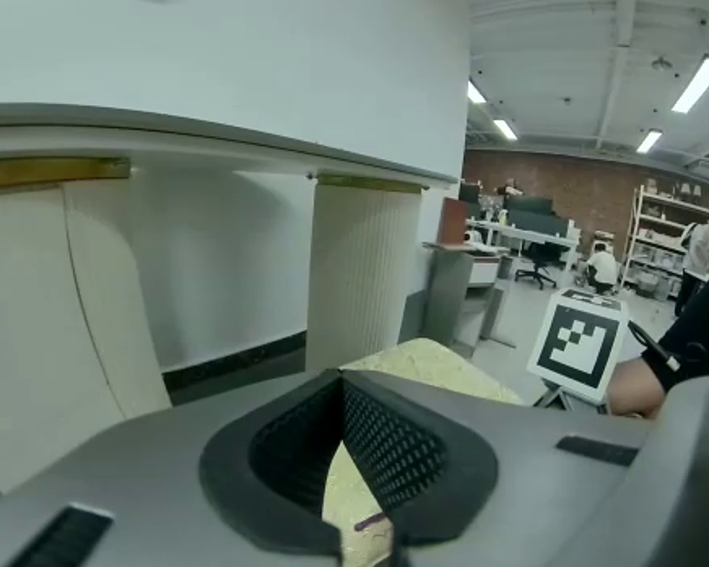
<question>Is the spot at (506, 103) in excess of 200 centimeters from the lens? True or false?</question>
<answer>True.</answer>
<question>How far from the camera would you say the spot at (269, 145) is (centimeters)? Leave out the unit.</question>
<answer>22.4</answer>
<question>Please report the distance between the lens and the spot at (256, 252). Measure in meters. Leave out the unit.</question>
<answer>0.779</answer>
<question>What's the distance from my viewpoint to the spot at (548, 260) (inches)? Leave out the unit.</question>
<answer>122.7</answer>
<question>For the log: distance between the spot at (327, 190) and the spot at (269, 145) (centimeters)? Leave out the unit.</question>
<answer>30.9</answer>
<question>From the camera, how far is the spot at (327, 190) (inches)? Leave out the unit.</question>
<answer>20.6</answer>
